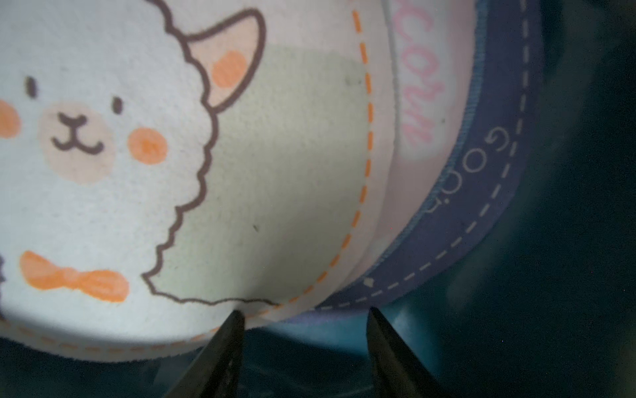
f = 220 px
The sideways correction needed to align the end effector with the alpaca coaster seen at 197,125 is 3.3 cm to the left.
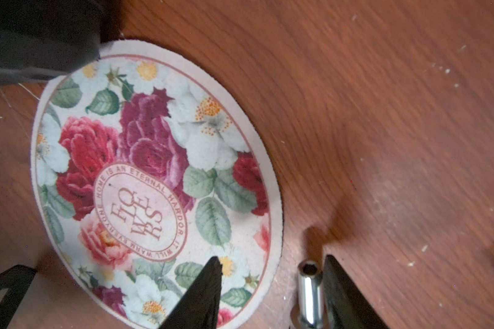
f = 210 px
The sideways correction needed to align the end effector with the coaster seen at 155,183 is 6.9 cm to the left.
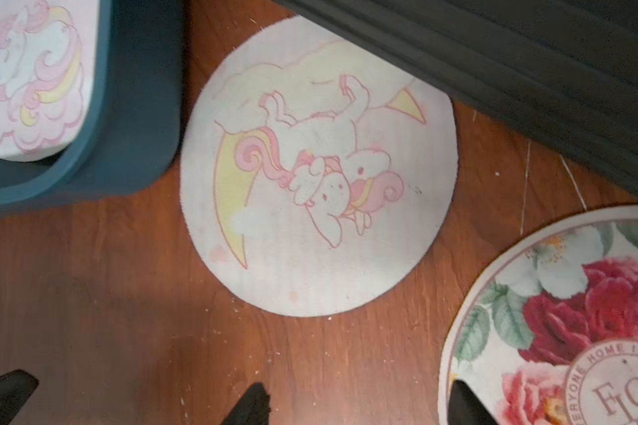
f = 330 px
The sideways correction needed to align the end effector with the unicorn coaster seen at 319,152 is 2.8 cm to the left.
